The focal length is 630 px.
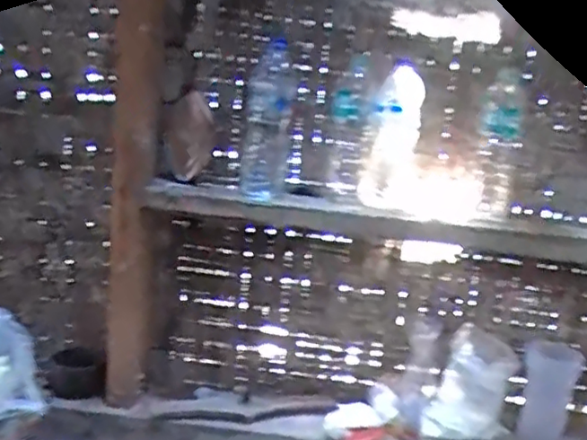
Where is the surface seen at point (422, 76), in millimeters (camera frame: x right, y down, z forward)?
(202, -224, 980)

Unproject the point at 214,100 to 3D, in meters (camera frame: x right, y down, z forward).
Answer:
(-0.126, -0.191, 0.997)

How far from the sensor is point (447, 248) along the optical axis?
3.388 ft

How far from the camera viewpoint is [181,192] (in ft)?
3.194

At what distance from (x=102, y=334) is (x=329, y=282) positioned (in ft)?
1.346

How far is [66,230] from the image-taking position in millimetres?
1114

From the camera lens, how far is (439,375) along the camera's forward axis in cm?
104.6

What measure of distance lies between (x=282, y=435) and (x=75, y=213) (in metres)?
0.516

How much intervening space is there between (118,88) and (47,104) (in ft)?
0.525

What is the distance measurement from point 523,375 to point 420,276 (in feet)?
0.765

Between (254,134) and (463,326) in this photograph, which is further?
(463,326)

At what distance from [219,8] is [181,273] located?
428 millimetres

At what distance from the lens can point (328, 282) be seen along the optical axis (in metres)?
1.071

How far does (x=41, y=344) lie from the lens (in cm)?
110.3

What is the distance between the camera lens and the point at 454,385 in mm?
1043

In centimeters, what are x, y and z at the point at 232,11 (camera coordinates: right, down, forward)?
(-9.6, -32.4, 97.4)

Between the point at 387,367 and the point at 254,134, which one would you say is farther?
the point at 387,367

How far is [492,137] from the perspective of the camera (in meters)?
0.969

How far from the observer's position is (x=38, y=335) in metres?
1.107

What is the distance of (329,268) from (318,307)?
71mm
